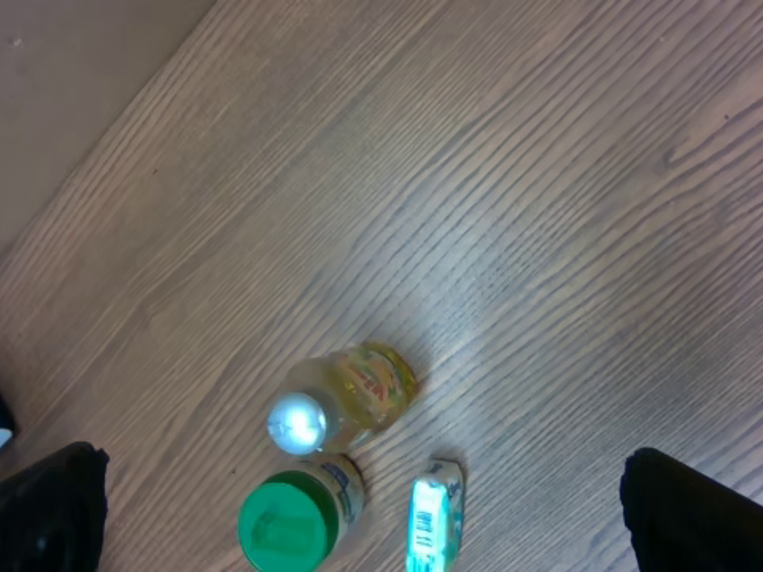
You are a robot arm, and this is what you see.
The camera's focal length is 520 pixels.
Along the hand's own axes, what displacement gets it to the green packet? Reply in plain English.
Answer: I'd say 39 mm to the right, 204 mm down and 181 mm forward.
